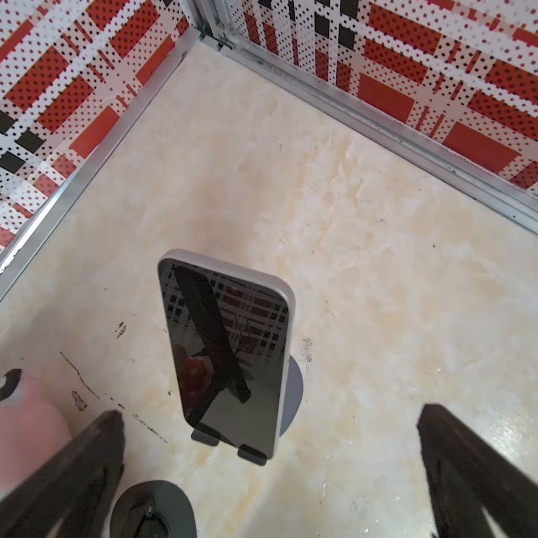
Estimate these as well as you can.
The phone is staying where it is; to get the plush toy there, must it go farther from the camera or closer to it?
Closer
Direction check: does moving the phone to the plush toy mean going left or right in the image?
Left
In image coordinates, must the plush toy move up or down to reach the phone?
Up
